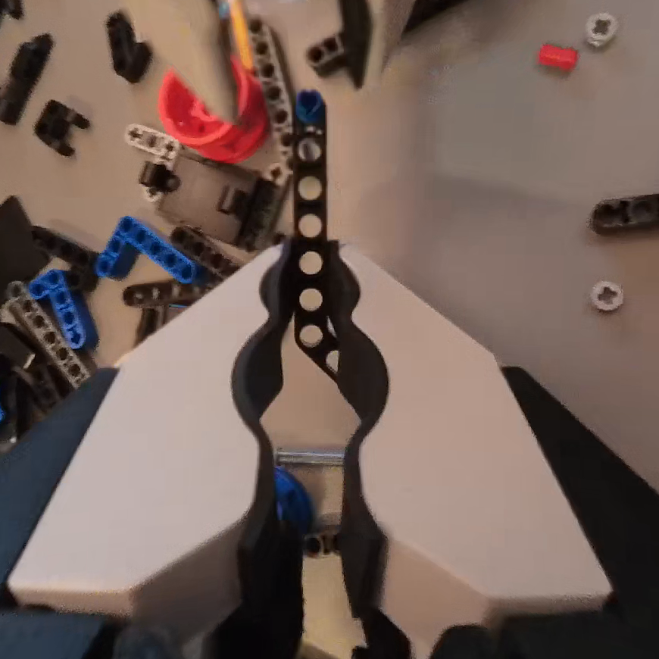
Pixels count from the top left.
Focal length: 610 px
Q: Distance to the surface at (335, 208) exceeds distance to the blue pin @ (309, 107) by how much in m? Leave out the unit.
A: 0.066
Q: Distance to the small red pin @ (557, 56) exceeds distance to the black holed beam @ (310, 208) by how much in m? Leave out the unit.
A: 0.038
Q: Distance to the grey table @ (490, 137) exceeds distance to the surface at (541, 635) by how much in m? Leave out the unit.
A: 0.114
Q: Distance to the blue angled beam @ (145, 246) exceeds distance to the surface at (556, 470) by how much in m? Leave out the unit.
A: 0.121
